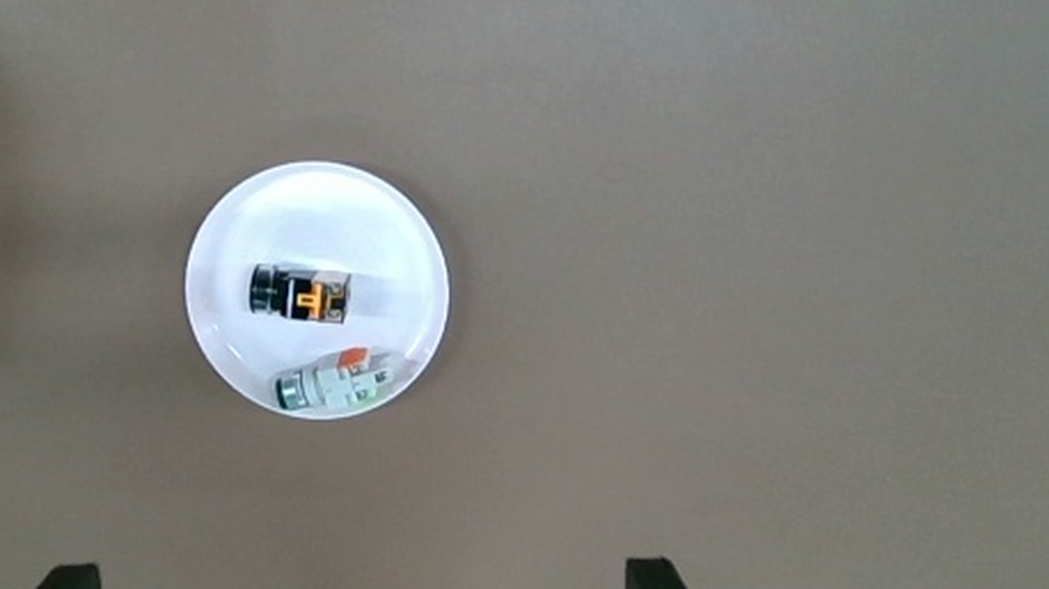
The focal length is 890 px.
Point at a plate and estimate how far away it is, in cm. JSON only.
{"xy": [312, 216], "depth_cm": 62.2}
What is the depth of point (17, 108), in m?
0.621
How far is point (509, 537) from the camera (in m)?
0.670
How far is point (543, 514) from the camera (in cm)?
66.5
